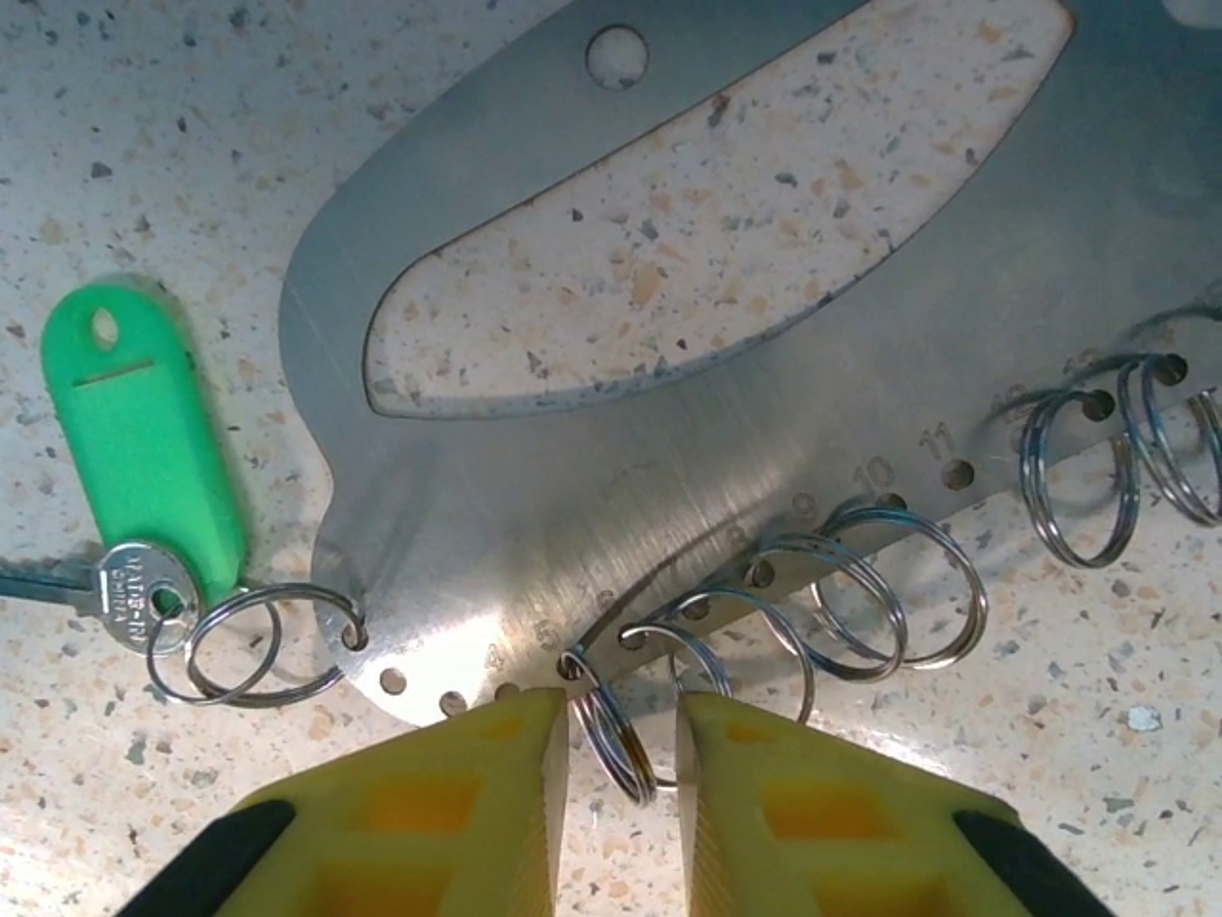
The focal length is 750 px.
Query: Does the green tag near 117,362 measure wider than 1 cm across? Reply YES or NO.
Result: YES.
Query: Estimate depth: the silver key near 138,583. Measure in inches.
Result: 4.3 in.
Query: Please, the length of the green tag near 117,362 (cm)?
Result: 4.2 cm.
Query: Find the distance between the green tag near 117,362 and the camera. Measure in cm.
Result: 10.5 cm.
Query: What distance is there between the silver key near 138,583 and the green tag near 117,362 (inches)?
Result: 1.3 in.
